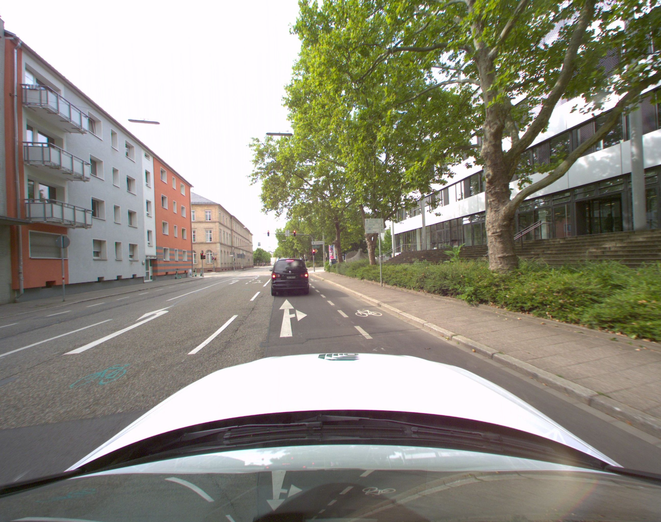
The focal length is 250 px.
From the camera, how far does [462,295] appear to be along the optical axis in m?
7.00

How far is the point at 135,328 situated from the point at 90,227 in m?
13.2

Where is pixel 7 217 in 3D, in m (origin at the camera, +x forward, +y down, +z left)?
(11.28, -1.88, 14.93)

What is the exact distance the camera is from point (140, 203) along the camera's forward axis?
2174 cm

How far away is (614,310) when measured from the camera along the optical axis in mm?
4059

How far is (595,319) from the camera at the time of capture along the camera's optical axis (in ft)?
14.2

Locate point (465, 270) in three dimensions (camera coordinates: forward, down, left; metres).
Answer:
(7.56, 0.33, -3.99)

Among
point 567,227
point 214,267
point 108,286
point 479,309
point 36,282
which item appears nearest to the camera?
point 479,309

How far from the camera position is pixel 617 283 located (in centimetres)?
460

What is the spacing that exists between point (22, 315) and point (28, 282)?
4.17 m

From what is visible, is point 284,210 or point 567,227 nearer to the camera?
point 567,227

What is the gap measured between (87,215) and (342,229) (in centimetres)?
1981

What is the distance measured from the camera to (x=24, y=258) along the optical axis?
11807mm

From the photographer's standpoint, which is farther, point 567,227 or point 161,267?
point 161,267

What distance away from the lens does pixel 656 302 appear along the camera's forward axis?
12.6 ft

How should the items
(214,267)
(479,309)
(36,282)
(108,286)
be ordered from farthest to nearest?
1. (214,267)
2. (108,286)
3. (36,282)
4. (479,309)

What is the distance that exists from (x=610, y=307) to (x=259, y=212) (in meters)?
25.8

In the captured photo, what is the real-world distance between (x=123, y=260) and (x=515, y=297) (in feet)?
80.6

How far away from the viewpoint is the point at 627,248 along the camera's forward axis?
30.4 ft

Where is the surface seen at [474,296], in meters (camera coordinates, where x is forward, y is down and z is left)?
(6.96, 1.02, -3.94)

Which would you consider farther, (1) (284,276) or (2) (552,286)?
(1) (284,276)

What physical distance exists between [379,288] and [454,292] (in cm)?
420

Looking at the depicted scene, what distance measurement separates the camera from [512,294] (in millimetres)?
5850
